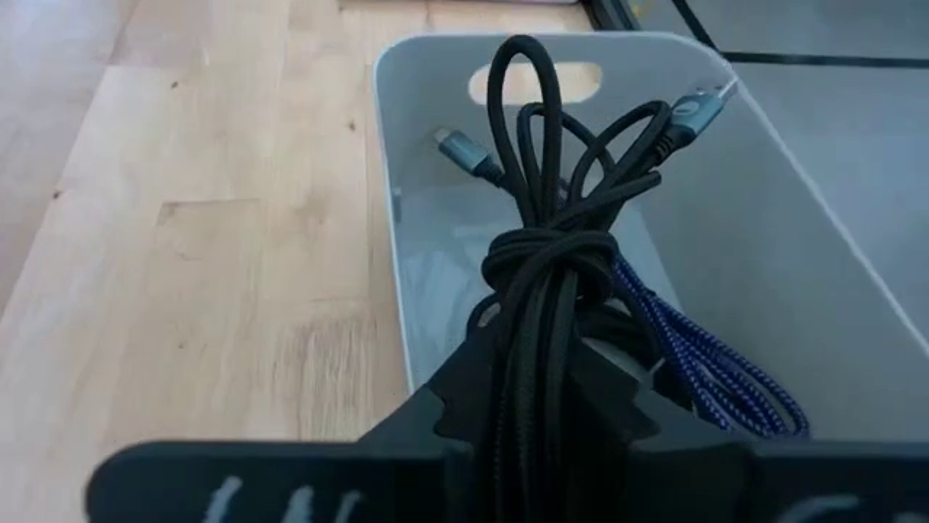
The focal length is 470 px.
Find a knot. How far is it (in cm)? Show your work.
Location: (530, 252)
Opposite edges: (487, 258), (610, 269)
Apparent span = sqrt((610 - 487)^2 + (269 - 258)^2) = 123 px
True span: about 2.6 cm
Distance = focal length * true span / apparent span = 470 * 2.6 / 123 = 9.9 cm
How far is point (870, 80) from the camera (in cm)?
189.6
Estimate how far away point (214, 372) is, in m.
0.178
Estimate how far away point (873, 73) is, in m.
1.930
